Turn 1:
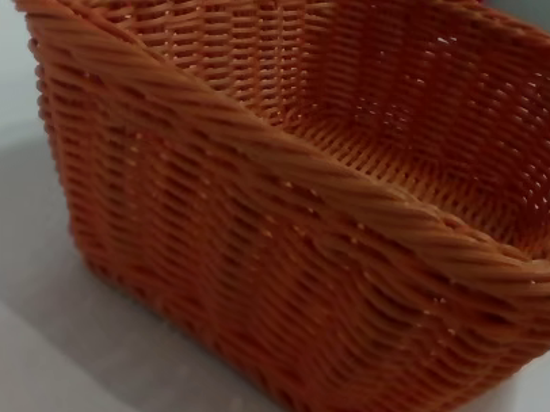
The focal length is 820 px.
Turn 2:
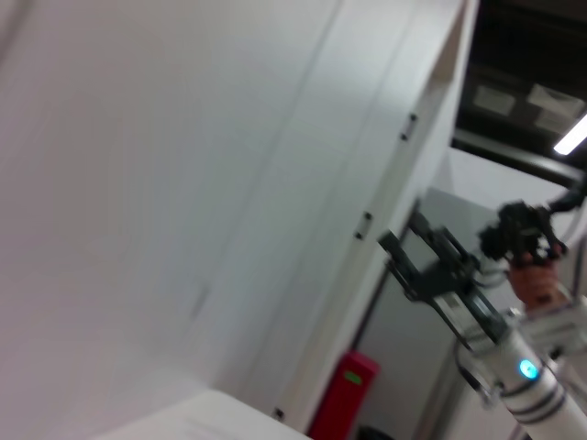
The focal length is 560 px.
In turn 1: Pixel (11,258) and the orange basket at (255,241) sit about 12.1 centimeters from each other.
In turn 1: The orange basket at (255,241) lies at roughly 26.6 centimeters from the camera.
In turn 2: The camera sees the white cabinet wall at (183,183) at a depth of 47.9 centimeters.
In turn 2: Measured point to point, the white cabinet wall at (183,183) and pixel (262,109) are 13.5 centimeters apart.
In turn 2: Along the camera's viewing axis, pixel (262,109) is 56.6 centimeters out.
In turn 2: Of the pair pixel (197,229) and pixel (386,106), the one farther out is pixel (386,106).
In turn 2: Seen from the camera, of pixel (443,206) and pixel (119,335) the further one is pixel (443,206).
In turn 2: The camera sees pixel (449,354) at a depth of 330.3 centimeters.
